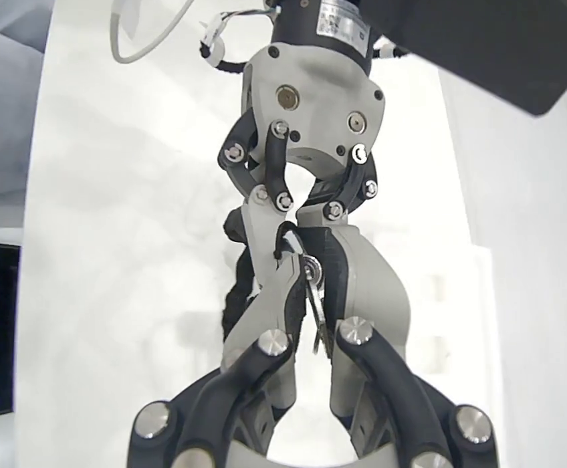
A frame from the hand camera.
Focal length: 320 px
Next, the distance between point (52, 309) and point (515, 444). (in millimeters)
Roughly 1520 millimeters
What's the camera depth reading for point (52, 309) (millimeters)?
Roughly 347 millimeters
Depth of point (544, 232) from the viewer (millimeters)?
Roughly 1369 millimeters
